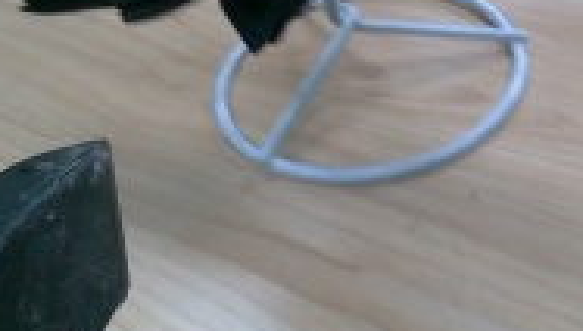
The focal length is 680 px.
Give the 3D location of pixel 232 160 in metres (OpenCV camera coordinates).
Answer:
(-0.022, -0.002, 0.278)

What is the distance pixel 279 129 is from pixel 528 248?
105mm

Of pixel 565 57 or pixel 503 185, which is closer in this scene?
pixel 503 185

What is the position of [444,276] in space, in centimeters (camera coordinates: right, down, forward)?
(4.9, 3.6, 21.6)

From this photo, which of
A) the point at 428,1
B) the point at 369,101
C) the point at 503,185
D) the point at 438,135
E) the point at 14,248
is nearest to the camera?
the point at 14,248

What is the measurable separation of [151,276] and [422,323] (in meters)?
0.10

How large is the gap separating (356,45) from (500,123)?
8.9 cm

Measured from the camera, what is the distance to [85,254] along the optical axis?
0.09 metres

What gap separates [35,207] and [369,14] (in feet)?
0.89

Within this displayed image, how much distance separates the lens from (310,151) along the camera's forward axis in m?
0.27

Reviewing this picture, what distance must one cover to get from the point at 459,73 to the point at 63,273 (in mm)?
228

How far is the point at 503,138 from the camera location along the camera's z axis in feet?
0.82

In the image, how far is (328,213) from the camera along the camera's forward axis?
24.6 cm

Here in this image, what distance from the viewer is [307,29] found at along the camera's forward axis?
1.095 ft

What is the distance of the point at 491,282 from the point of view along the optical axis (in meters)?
0.21

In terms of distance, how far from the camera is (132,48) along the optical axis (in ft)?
1.17

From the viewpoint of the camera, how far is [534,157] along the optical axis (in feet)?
0.79

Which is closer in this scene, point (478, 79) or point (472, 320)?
point (472, 320)

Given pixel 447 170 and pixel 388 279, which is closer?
pixel 388 279

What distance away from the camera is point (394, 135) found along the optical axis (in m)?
0.27

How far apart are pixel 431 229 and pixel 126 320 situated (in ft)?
0.34

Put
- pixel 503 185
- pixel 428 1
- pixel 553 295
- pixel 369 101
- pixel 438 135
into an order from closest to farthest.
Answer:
pixel 553 295 → pixel 503 185 → pixel 438 135 → pixel 369 101 → pixel 428 1

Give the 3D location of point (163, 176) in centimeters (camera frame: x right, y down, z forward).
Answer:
(-4.9, 0.4, 28.2)
